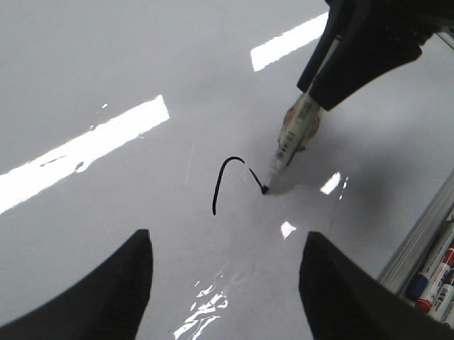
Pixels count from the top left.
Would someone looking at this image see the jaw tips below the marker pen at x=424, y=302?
No.
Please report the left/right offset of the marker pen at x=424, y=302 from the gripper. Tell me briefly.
For the marker pen at x=424, y=302: 24.5 centimeters to the right.
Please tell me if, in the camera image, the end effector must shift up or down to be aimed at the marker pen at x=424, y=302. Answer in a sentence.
That's a move down.
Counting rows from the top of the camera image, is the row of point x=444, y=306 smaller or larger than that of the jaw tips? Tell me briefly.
The row number is larger for point x=444, y=306.
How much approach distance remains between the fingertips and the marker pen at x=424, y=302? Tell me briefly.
24.1 centimeters ahead.
